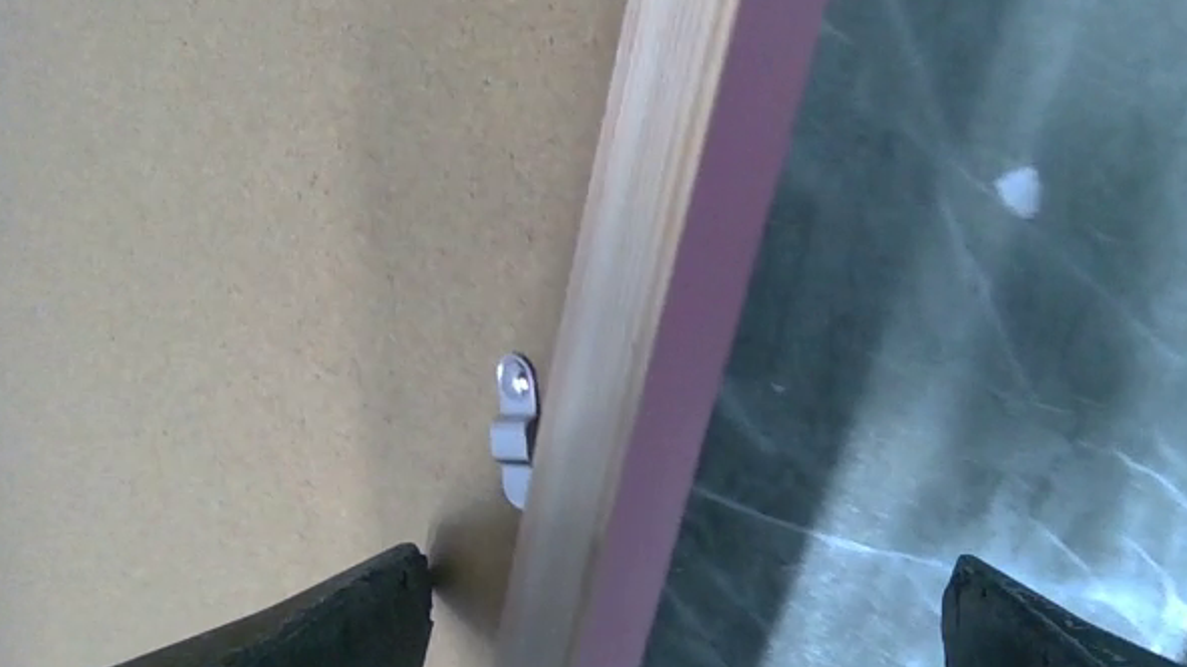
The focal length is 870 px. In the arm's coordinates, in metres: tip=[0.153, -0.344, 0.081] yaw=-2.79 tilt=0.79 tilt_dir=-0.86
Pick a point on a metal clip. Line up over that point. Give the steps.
Metal clip: at (515, 374)
Spot straight below the gripper: (687, 567)
Gap right in the picture ~ -0.021 m
Gap up in the picture ~ 0.033 m
Picture right, in the arm's axes = (cos(yaw), sin(yaw)) = (cos(-2.79), sin(-2.79)) = (-0.939, -0.344)
Picture up, in the arm's axes = (-sin(yaw), cos(yaw)) = (0.344, -0.939)
Move = gap right * picture right + gap up * picture up = -0.021 * (-0.939, -0.344) + 0.033 * (0.344, -0.939) = (0.031, -0.024) m
Target = tip + move = (0.153, -0.344) + (0.031, -0.024) = (0.184, -0.368) m
Length of the move = sqrt(0.031**2 + (-0.024)**2) = 0.039 m
Lined up to begin with (within 0.02 m)? 0.039 >= 0.02, so no
